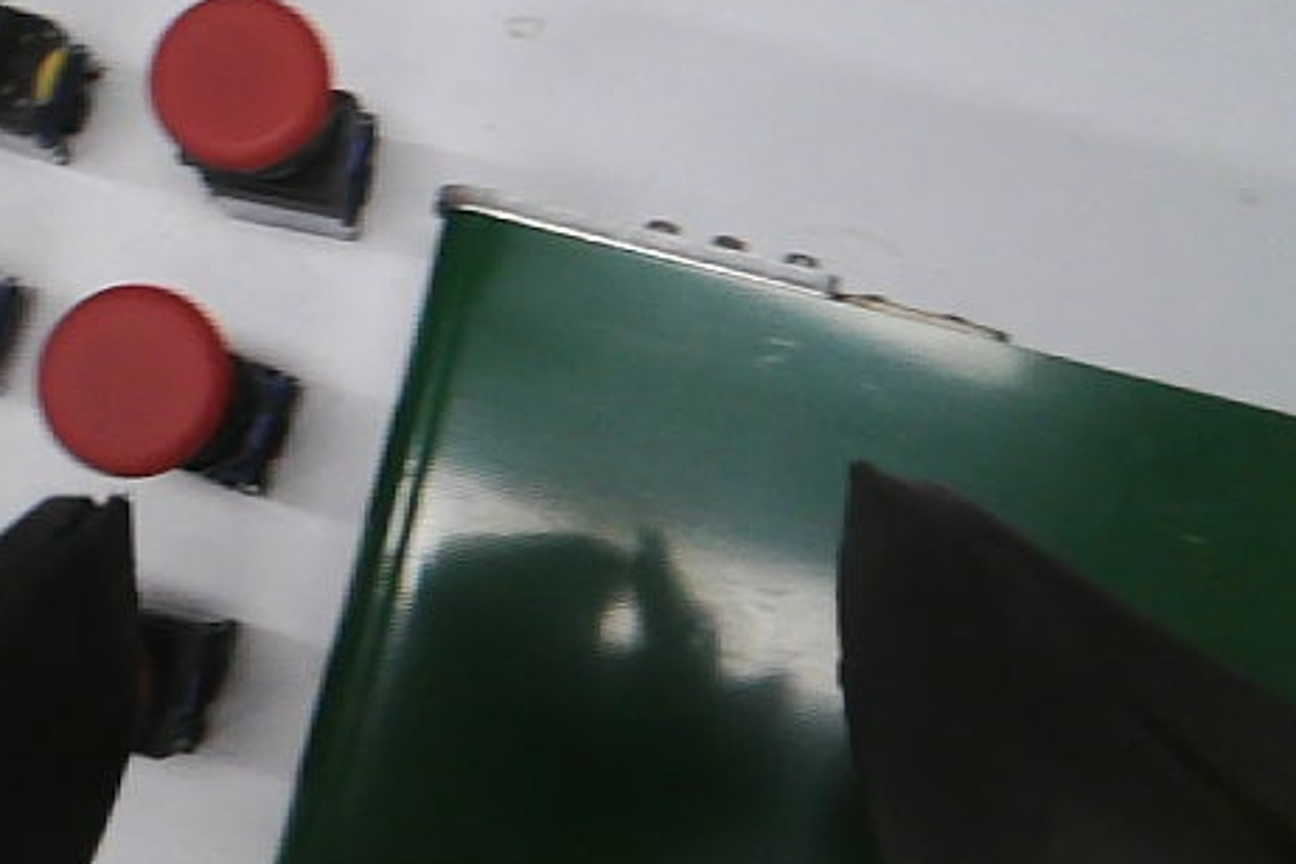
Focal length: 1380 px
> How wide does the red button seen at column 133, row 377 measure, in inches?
About 1.5 inches.
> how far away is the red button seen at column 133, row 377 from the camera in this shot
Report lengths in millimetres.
About 268 millimetres.
